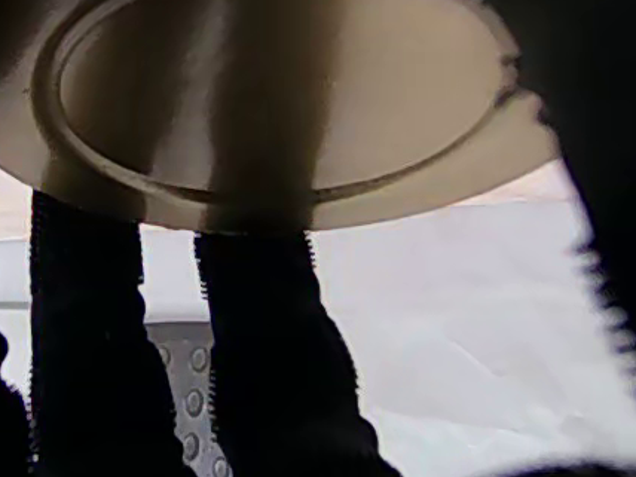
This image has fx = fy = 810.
Estimate depth: point 208,23.
A: 2.4 inches
B: 3.8 inches
Answer: B
So is the lid located at 248,70 further from the camera than 2.4 inches, would you say?
A: No
B: Yes
Answer: B
which is nearer, point 599,321 or point 415,161
A: point 415,161
B: point 599,321
Answer: A
Report the depth value at point 28,150.
A: 2.1 inches
B: 1.0 inches
C: 4.5 inches
Answer: C
